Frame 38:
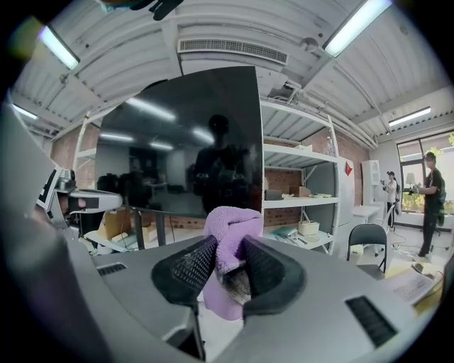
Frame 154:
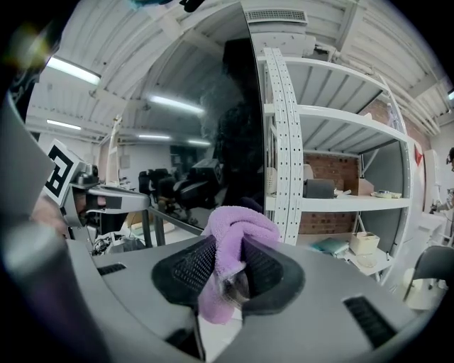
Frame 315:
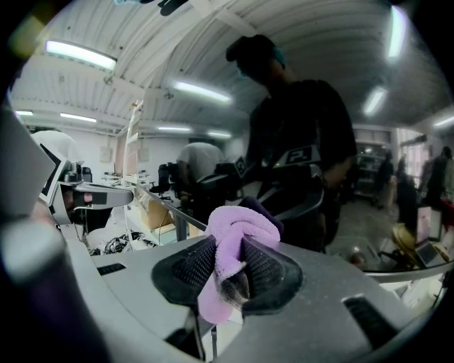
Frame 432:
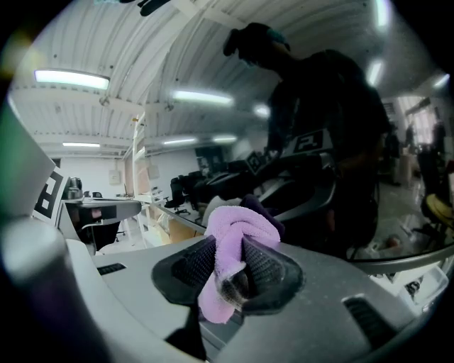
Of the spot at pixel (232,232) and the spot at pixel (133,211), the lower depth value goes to the spot at pixel (232,232).
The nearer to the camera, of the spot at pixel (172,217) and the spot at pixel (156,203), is the spot at pixel (156,203).
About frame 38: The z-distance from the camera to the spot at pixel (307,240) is 868 mm.
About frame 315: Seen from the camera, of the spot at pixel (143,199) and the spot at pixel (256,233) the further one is the spot at pixel (143,199).
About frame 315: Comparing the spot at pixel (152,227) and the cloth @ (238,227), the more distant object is the spot at pixel (152,227).
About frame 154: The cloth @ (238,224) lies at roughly 99 mm from the camera.
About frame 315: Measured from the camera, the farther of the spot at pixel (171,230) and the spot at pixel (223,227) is the spot at pixel (171,230).
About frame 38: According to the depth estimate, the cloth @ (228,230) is 100 mm from the camera.
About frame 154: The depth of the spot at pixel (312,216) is 934 mm.
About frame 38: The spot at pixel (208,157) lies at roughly 409 mm from the camera.
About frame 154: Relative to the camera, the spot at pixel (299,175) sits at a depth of 392 mm.
